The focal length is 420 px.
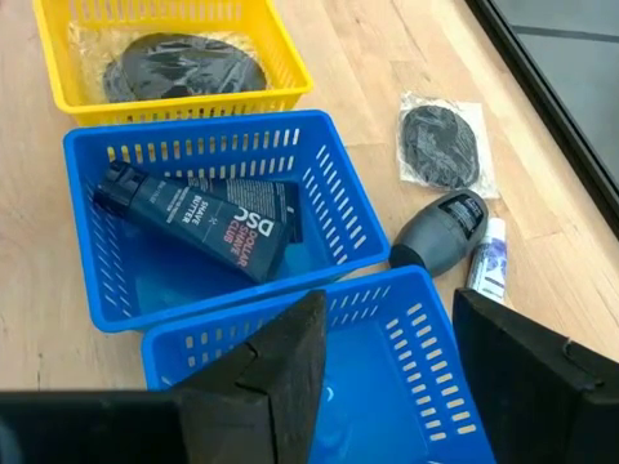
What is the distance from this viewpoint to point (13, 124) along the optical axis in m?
0.29

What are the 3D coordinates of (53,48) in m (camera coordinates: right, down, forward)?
(-0.145, -0.105, 0.253)

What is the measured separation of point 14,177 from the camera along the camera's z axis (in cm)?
26.9

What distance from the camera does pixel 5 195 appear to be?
0.862ft

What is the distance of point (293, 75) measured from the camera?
0.30m

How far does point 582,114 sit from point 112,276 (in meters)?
2.40

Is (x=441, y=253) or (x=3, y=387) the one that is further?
(x=441, y=253)

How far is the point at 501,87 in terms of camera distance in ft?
1.47

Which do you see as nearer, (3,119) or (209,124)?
(209,124)

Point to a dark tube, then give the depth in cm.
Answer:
(192, 212), 23.0 cm

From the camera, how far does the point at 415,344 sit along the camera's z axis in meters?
0.24

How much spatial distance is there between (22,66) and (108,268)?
0.19 m

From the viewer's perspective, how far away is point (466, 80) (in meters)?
0.43

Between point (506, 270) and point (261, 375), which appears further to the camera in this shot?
point (506, 270)

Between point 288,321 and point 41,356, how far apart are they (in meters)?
0.20

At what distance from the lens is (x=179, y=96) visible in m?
0.28

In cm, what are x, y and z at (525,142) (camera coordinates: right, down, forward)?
(22.2, -9.2, 41.1)

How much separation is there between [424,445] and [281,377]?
0.22 m
